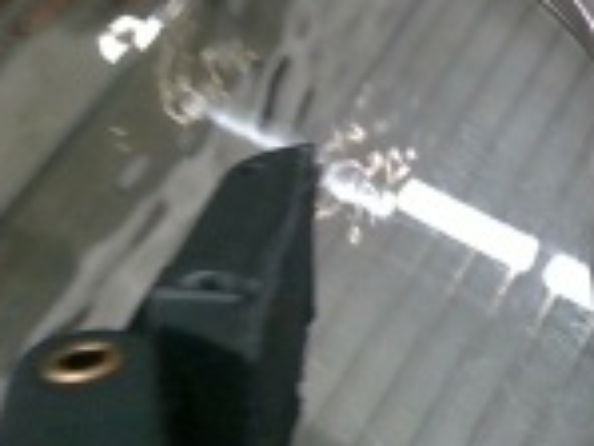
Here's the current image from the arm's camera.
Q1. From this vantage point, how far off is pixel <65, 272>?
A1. 160 millimeters.

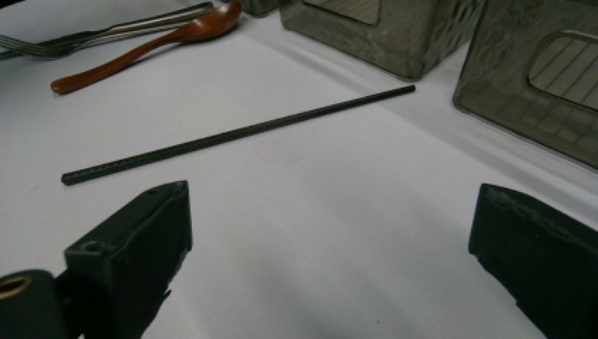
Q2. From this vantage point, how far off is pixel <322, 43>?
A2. 266 millimeters.

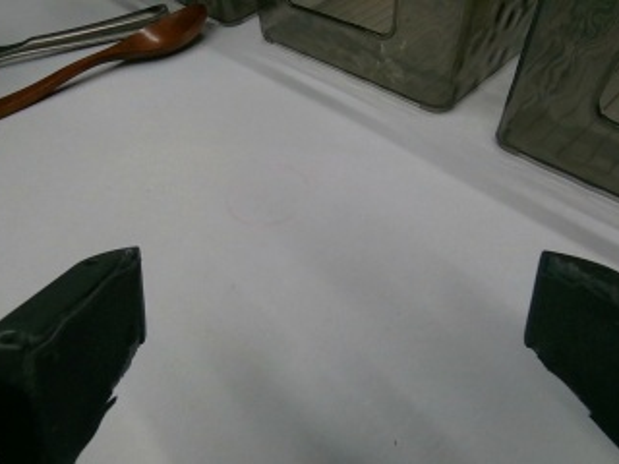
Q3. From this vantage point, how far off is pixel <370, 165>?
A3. 205 millimeters.

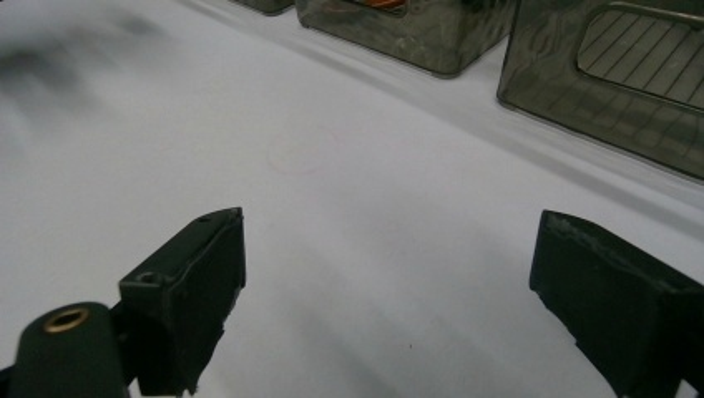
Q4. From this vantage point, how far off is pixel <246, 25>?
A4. 306 millimeters.

